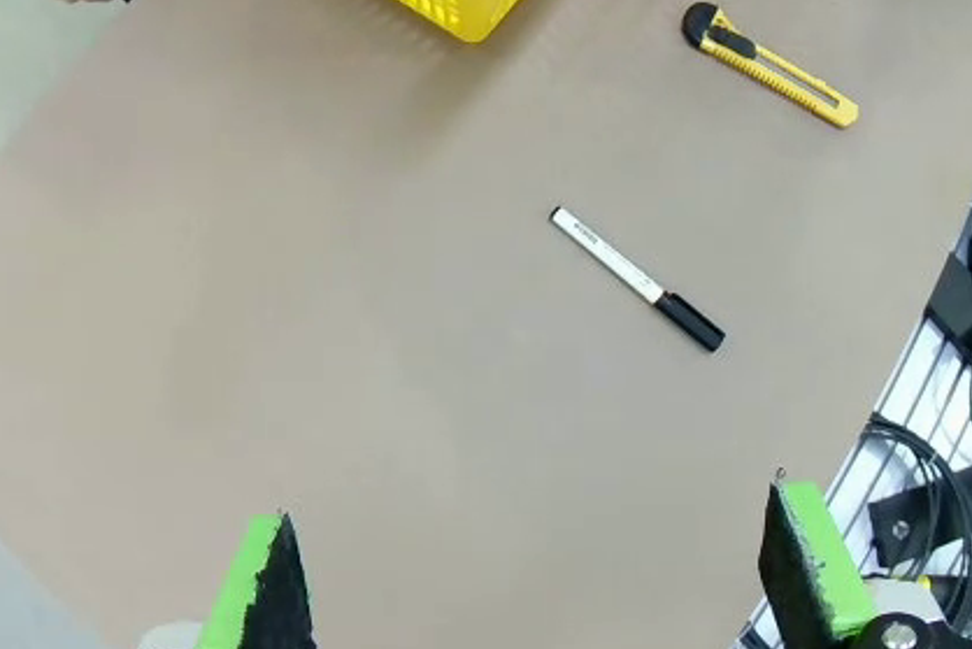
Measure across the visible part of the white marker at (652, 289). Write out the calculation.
Physical size ≈ 13.4 cm
Edge pixels: (557, 212), (719, 344)
Size in the image = √((719 − 557)² + (344 − 212)²) = 209 px
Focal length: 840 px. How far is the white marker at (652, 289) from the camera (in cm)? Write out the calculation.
Depth = focal length × physical size ÷ size in the image = 840 × 13.4 ÷ 209 = 53.9 cm
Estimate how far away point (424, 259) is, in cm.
53.1
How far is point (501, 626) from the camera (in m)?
0.48
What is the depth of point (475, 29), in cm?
53.6
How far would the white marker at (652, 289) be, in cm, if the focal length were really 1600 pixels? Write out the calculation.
Depth = focal length × physical size ÷ size in the image = 1600 × 13.4 ÷ 209 = 102.6 cm
